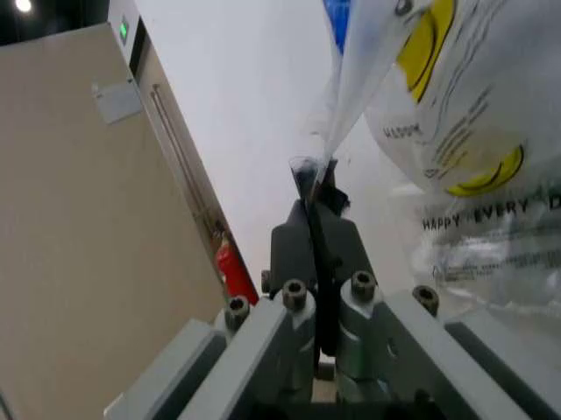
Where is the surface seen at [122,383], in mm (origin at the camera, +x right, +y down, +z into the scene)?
(-980, 811, 1766)

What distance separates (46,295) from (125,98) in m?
1.088

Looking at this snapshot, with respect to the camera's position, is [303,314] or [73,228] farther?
[73,228]

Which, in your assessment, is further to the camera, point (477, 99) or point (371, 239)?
point (371, 239)

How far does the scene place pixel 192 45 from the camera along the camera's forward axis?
80.2 centimetres

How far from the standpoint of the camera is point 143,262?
1.959 metres

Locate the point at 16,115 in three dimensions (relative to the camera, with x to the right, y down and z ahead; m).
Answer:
(-1.551, -0.428, 1.662)

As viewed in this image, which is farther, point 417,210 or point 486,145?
point 417,210

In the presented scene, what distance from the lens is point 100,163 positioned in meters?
1.884

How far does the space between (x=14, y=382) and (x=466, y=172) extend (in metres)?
2.146

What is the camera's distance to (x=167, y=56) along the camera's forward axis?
2.988 ft

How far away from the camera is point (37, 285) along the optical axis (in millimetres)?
1614

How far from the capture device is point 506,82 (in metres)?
0.337

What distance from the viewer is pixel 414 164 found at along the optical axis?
0.455 m

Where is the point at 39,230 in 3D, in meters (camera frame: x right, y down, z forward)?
(-1.408, 0.084, 1.652)

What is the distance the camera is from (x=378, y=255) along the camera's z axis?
606 millimetres

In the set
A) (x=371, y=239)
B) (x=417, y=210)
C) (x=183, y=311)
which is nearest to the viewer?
(x=417, y=210)

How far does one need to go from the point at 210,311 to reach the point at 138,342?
0.524 meters

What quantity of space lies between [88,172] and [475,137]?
2.099m

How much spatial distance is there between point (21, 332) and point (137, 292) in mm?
593

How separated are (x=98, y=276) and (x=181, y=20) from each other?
1.498 meters

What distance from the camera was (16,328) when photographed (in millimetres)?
1542

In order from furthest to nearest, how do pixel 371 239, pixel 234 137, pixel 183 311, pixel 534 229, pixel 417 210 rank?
pixel 183 311 → pixel 234 137 → pixel 371 239 → pixel 417 210 → pixel 534 229
